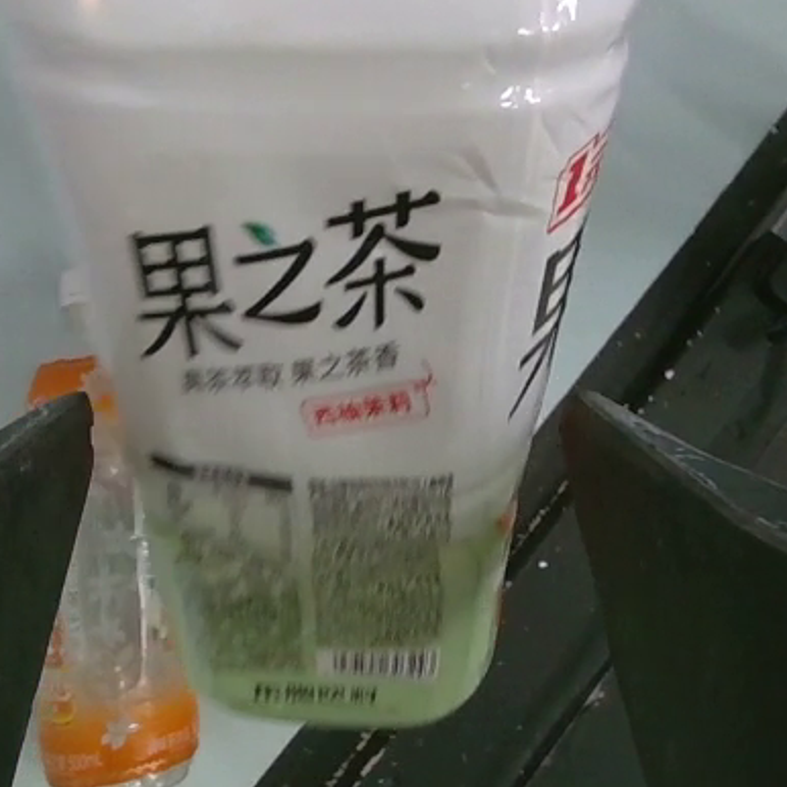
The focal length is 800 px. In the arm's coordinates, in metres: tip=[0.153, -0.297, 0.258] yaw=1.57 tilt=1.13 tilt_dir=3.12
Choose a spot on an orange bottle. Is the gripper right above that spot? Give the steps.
Orange bottle: at (115, 702)
Where the gripper would land: (327, 415)
Gap right in the image ≈ -0.080 m
Gap up in the image ≈ -0.088 m
Image right, in the arm's axes = (cos(yaw), sin(yaw)) = (cos(1.57), sin(1.57)) = (0.001, 1.000)
Image up, in the arm's axes = (-sin(yaw), cos(yaw)) = (-1.000, 0.001)
Move = gap right × image right + gap up × image up = -0.080 × (0.001, 1.000) + (-0.088) × (-1.000, 0.001) = (0.088, -0.080) m
New position = tip + move = (0.153, -0.297) + (0.088, -0.080) = (0.241, -0.377) m
Length of the move = √(0.088² + (-0.080)²) = 0.119 m
Lined up (within 0.02 m)? 0.119 ≥ 0.02, so no
